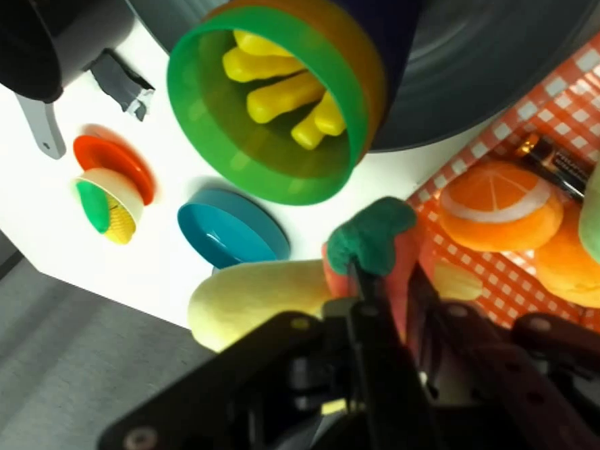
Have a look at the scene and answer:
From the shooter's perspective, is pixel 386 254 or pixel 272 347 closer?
pixel 272 347

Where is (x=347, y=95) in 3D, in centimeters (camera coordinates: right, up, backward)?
(1.5, 4.0, -15.2)

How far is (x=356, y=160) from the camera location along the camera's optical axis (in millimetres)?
173

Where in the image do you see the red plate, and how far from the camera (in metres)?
(118, 157), 0.482 metres

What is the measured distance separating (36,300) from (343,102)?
169.0 centimetres

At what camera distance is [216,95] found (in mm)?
201

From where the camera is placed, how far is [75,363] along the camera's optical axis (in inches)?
54.83

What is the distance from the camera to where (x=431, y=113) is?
25.5 cm

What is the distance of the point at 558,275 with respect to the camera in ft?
0.803

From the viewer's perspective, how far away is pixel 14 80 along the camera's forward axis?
33.2cm

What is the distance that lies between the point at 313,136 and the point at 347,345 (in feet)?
0.356

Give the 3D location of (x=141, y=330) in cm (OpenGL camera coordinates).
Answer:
(-45.7, -30.4, -141.8)

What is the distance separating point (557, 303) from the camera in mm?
304

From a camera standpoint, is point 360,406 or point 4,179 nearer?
point 360,406

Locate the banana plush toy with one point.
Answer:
(254, 295)

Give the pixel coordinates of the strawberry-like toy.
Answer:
[407,248]

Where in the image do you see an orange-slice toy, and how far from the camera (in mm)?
(499, 208), 233 mm

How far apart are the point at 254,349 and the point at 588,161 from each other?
8.36 inches

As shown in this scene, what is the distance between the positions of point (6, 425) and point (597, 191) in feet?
5.014

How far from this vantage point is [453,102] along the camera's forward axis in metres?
0.245

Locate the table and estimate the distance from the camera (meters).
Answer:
[164, 205], 0.517 meters
